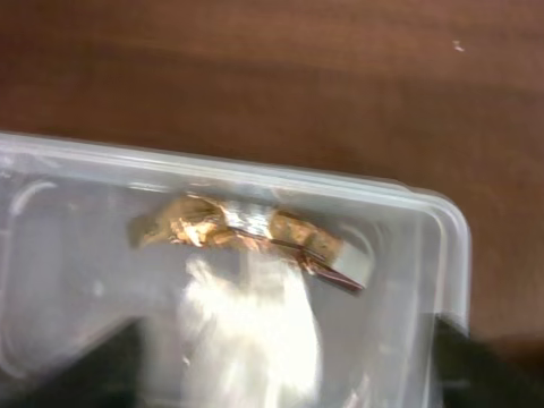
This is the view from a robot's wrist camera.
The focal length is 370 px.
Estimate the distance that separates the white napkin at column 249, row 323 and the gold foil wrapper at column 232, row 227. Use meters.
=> ~0.074 m
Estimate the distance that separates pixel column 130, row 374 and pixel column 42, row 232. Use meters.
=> ~0.243 m
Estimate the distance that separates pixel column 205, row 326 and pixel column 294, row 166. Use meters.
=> ~0.135 m
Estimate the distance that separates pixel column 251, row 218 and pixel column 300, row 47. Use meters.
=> ~0.137 m
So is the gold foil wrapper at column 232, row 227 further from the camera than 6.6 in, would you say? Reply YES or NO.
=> YES
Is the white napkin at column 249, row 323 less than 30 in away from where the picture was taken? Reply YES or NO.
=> YES
